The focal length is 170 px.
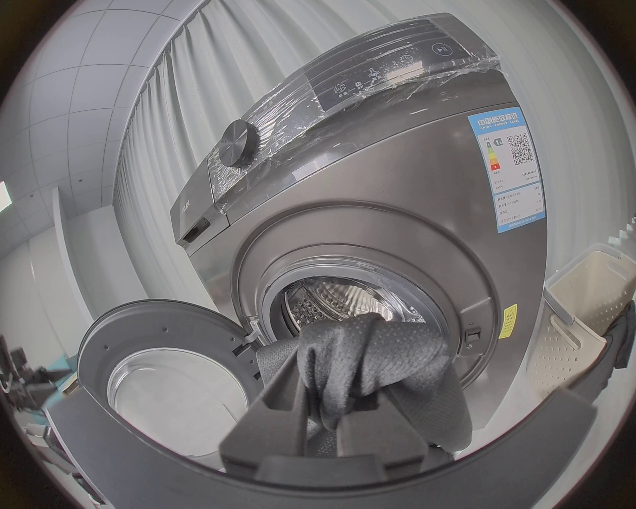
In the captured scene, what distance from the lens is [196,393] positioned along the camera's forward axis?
24.1cm

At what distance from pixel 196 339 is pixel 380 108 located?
43.3 centimetres

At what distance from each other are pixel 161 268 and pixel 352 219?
2391 millimetres

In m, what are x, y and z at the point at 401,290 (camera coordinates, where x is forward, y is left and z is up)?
(0.188, -0.097, -0.042)

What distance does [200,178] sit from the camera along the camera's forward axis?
242mm

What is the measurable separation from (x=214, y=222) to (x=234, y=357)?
0.881 feet

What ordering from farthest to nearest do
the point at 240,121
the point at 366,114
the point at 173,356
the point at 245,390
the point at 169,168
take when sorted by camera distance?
the point at 169,168
the point at 245,390
the point at 173,356
the point at 240,121
the point at 366,114

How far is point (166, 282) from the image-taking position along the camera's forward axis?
5.438ft

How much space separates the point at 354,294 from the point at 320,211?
44.6 centimetres

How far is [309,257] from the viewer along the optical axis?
228 mm

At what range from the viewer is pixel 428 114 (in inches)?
4.25

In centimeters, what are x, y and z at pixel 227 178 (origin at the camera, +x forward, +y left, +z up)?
(21.0, 12.8, 10.5)

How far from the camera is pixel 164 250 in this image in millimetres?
1420

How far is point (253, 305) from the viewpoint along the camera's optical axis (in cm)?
32.6

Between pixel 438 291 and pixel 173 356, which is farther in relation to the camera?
pixel 173 356

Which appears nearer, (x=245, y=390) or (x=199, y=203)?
(x=199, y=203)

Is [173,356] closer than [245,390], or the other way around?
[173,356]

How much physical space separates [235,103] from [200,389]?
1.176 m

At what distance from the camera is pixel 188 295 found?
4.797 feet

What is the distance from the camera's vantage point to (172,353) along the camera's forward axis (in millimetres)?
230

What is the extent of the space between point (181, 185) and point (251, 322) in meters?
1.255

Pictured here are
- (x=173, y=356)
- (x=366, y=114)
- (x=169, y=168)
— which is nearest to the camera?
(x=366, y=114)

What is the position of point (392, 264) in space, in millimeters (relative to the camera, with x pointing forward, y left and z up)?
(188, -84, -12)
